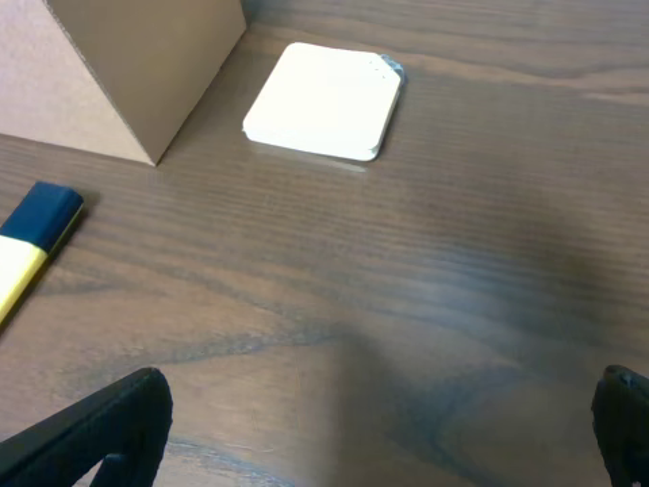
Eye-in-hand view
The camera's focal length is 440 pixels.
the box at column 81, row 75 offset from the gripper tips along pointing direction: 13.5 cm
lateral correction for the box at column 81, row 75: left
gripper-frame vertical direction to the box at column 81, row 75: up
